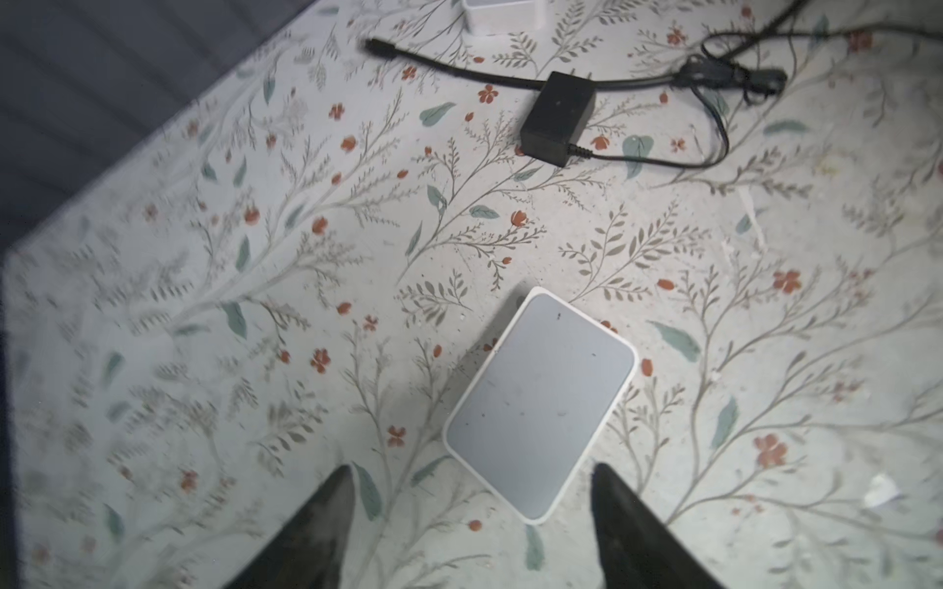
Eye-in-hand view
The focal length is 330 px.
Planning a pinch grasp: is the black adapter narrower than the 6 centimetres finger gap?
yes
